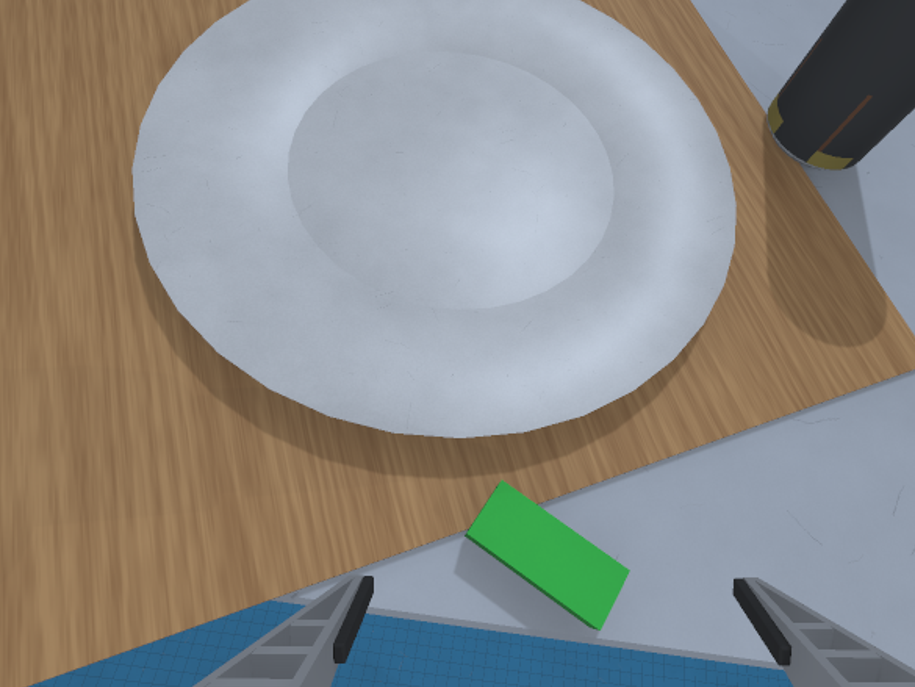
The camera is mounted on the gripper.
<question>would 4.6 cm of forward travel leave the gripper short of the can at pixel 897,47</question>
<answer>yes</answer>
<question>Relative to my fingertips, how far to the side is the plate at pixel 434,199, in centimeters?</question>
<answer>Maybe 4.2 cm left.</answer>
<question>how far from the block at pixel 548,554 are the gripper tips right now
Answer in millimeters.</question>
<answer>roughly 39 mm</answer>
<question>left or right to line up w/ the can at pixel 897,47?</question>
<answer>The can at pixel 897,47? right.</answer>
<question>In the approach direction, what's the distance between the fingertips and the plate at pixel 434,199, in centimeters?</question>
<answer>11.2 cm from the fingertips.</answer>
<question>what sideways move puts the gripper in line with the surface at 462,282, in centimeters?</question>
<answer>Should be 2.9 cm left.</answer>
